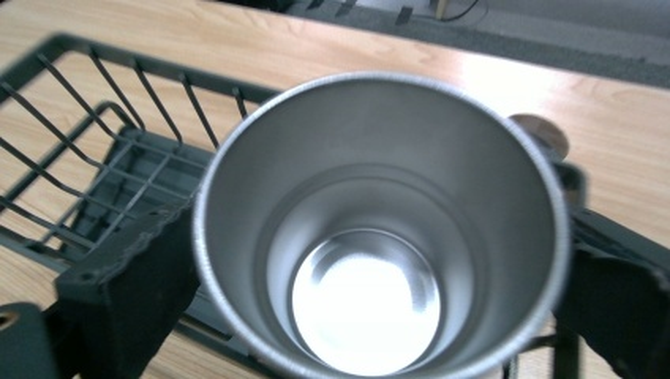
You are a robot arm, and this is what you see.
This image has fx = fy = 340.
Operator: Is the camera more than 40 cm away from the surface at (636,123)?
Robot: no
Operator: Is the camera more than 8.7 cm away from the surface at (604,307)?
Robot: no
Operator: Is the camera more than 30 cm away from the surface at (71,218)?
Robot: no
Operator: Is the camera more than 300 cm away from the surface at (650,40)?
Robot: no
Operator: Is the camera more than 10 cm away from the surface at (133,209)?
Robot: yes
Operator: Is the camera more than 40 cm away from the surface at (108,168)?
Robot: no
